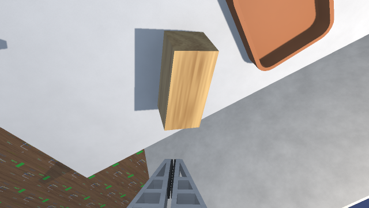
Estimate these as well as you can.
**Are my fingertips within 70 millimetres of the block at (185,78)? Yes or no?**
No

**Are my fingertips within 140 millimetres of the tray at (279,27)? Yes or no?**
No

